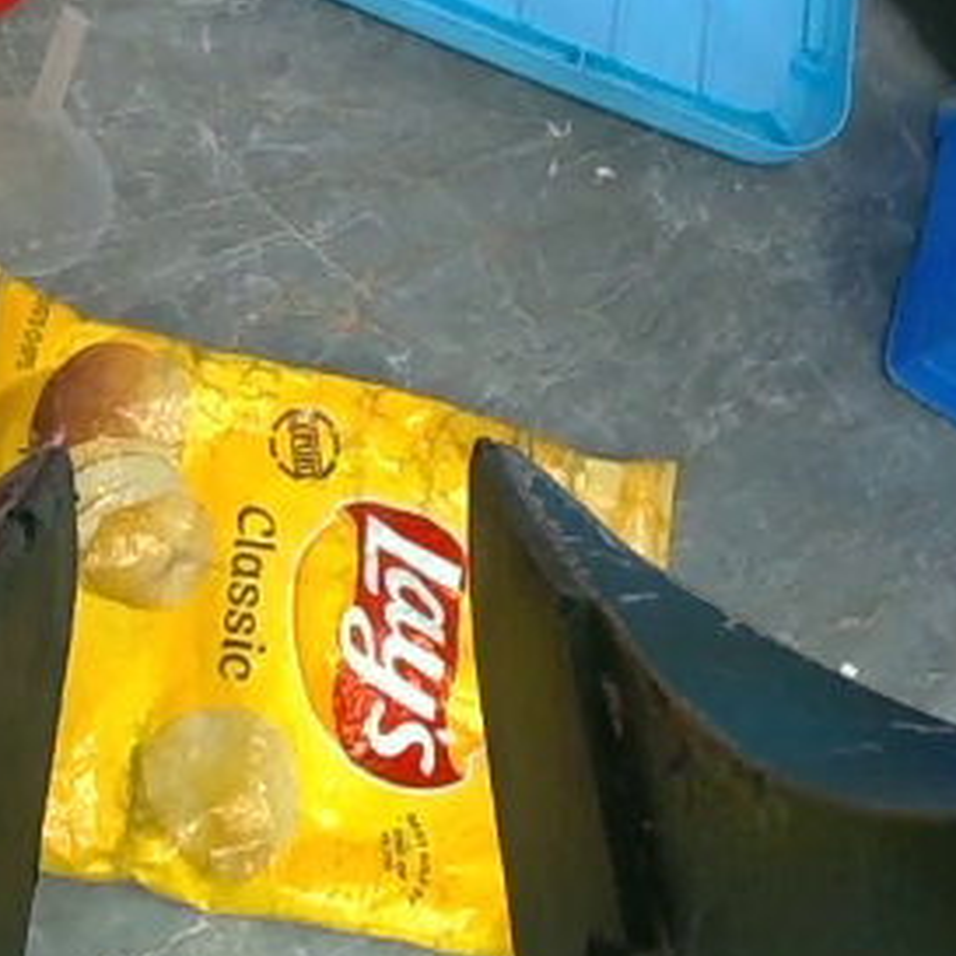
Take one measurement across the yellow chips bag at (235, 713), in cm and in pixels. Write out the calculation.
Physical size ≈ 16.3 cm
Edges: (182, 897), (333, 376)
Size in pixels = √((333 − 182)² + (897 − 376)²) = 542 px
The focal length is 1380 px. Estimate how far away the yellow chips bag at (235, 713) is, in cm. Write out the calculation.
Depth = focal length × physical size ÷ size in pixels = 1380 × 16.3 ÷ 542 = 41.5 cm
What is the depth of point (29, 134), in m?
0.458
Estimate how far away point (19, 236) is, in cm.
44.3
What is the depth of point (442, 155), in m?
0.514
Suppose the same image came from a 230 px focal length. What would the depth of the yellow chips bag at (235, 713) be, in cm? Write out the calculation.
Depth = focal length × physical size ÷ size in pixels = 230 × 16.3 ÷ 542 = 6.9 cm
